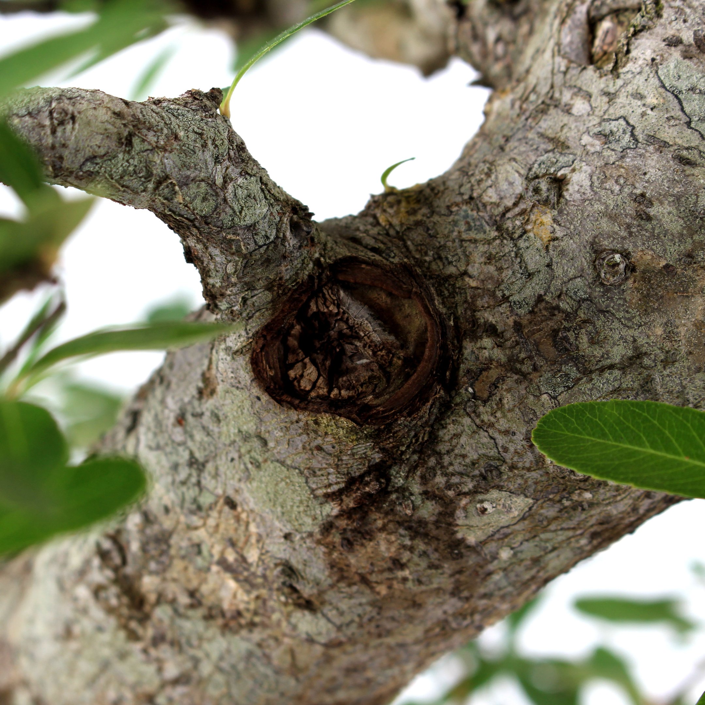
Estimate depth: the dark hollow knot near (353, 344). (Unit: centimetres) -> Around 26.5 centimetres.
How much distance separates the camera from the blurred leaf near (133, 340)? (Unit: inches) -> Around 7.4 inches.
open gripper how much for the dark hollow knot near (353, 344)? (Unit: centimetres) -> It measures about 4.5 centimetres.
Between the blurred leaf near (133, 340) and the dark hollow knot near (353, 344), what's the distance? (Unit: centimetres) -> Looks like 8.8 centimetres.
